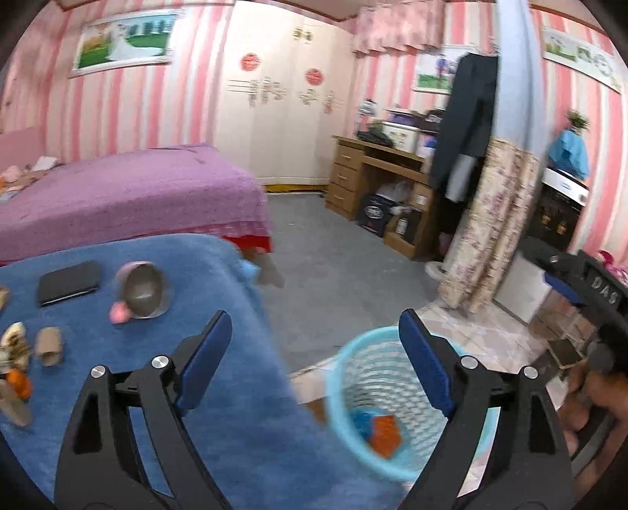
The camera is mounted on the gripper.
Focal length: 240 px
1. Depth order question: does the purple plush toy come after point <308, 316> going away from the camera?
no purple plush toy in view
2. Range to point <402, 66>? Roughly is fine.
74 inches
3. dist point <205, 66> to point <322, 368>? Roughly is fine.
121 inches
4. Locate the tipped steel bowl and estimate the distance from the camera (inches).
<145, 290>, 12 inches
